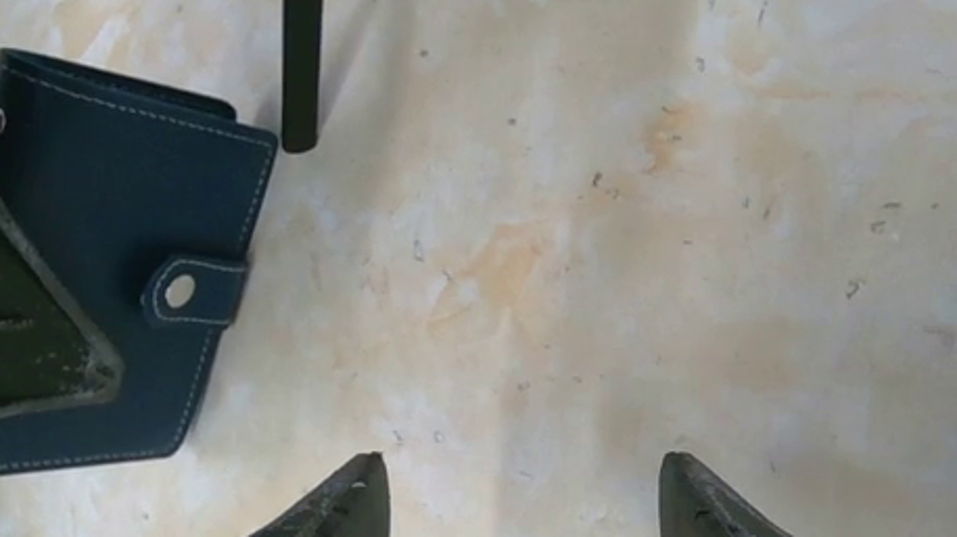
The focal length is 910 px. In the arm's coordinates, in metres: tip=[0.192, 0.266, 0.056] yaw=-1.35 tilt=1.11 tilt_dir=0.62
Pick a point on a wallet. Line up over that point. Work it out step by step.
Wallet: pixel (126, 164)
Spot straight below the gripper: (660, 468)
Offset right in the image ~ -0.117 m
Offset up in the image ~ 0.071 m
Image right, in the arm's axes = (cos(yaw), sin(yaw)) = (cos(-1.35), sin(-1.35)) = (0.219, -0.976)
Image up, in the arm's axes = (-sin(yaw), cos(yaw)) = (0.976, 0.219)
Move = offset right * image right + offset up * image up = -0.117 * (0.219, -0.976) + 0.071 * (0.976, 0.219) = (0.044, 0.130) m
Target = tip + move = (0.192, 0.266) + (0.044, 0.130) = (0.236, 0.396) m
Length of the move = sqrt(0.044**2 + 0.130**2) = 0.137 m
Lined up before moving (within 0.02 m)? 0.137 >= 0.02, so no
